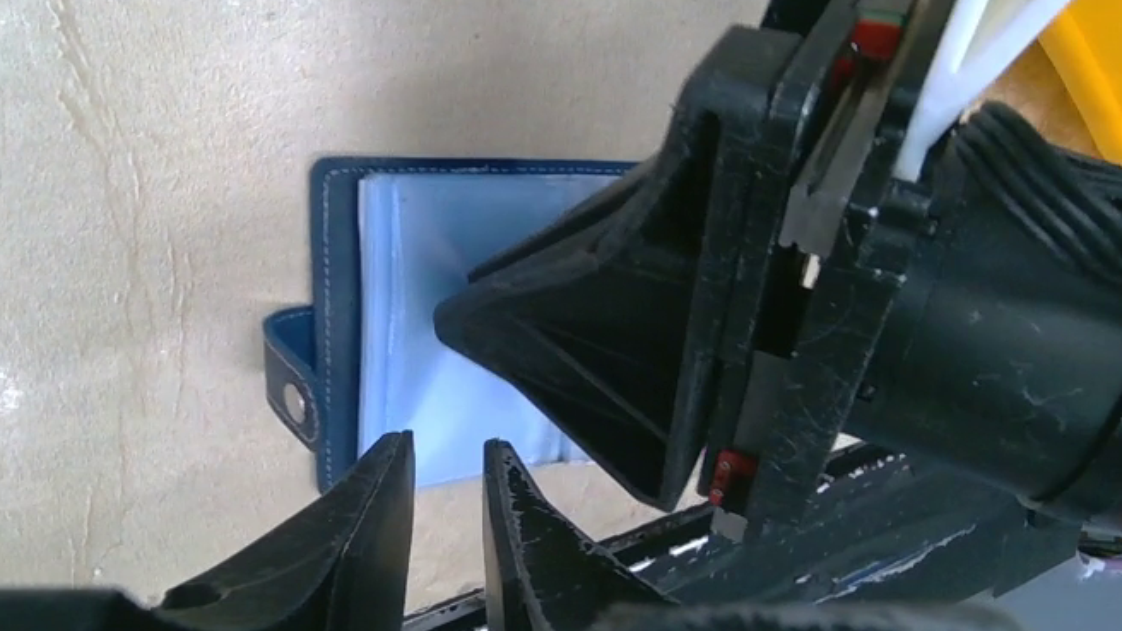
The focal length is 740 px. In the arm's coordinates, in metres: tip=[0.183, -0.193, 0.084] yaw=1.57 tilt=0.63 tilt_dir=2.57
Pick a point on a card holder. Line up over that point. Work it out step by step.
Card holder: pixel (317, 344)
Going straight down, the gripper lands at: (372, 348)
Error right in the picture ≈ -0.014 m
Error up in the picture ≈ 0.001 m
Picture right, in the arm's axes = (cos(yaw), sin(yaw)) = (cos(1.57), sin(1.57)) = (0.001, 1.000)
Picture up, in the arm's axes = (-sin(yaw), cos(yaw)) = (-1.000, 0.001)
Move = error right · picture right + error up · picture up = -0.014 · (0.001, 1.000) + 0.001 · (-1.000, 0.001) = (-0.001, -0.014) m
Goal = tip + move = (0.183, -0.193) + (-0.001, -0.014) = (0.182, -0.207) m
Length of the move = √((-0.001)² + (-0.014)²) = 0.014 m
Lined up before moving (within 0.02 m)? 0.014 < 0.02, so yes
